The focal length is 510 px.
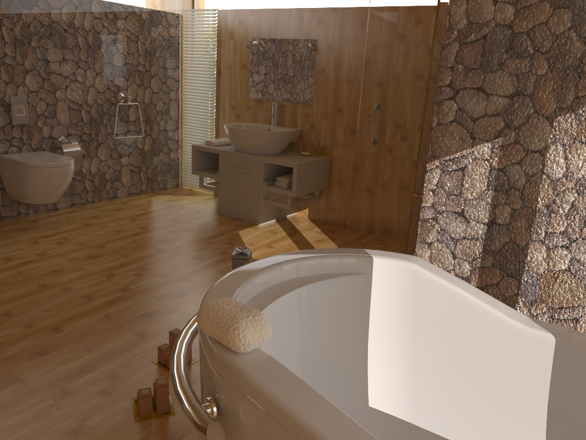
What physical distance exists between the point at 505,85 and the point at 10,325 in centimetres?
254

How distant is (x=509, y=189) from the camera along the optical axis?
2.33m

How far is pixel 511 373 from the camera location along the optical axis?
1441 mm

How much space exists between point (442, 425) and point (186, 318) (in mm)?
1440

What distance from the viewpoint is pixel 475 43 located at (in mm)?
2298

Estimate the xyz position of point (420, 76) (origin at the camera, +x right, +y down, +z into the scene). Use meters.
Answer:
(0.81, -0.92, 3.24)

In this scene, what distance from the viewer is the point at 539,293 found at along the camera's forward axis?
2346mm

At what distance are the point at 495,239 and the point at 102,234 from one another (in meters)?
2.73

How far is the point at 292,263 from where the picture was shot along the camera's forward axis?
151 cm

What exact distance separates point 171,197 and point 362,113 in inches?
94.4

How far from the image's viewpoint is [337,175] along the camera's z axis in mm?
4279

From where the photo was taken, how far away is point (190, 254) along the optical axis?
3.47 metres

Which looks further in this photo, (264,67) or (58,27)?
(264,67)

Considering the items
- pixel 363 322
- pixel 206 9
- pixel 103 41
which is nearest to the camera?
pixel 363 322

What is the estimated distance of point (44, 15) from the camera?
384cm

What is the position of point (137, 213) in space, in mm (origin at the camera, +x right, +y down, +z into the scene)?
(-1333, -56, 4338)

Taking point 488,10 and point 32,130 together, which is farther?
point 32,130

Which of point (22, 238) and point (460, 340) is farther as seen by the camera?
point (22, 238)

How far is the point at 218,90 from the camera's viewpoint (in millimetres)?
4850

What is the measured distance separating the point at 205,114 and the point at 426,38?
2.50 meters

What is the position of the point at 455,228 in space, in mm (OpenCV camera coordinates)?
(804, 41, 2515)

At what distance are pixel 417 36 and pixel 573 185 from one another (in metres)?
1.46

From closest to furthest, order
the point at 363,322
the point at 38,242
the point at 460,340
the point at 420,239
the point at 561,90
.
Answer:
the point at 460,340, the point at 363,322, the point at 561,90, the point at 420,239, the point at 38,242
